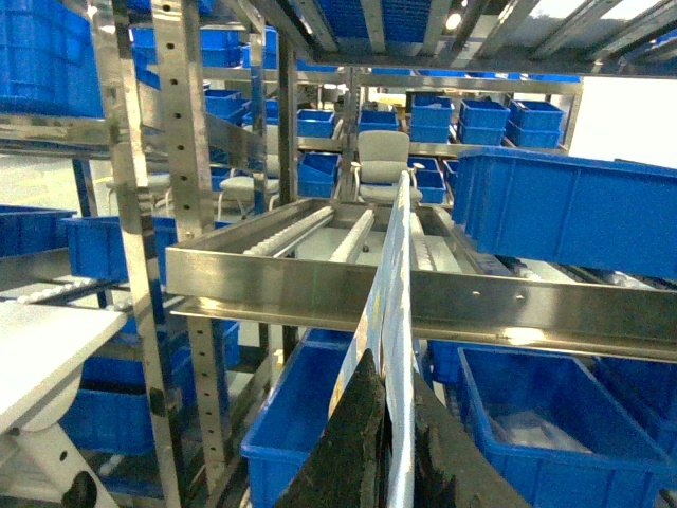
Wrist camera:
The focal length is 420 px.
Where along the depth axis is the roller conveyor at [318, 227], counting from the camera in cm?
About 119 cm.
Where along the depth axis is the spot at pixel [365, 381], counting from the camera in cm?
About 8 cm.
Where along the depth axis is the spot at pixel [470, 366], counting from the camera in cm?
About 123 cm.
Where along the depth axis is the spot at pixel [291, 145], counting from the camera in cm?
About 123 cm.
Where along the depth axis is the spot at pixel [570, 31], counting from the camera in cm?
About 98 cm.
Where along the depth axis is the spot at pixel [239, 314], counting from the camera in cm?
About 62 cm.
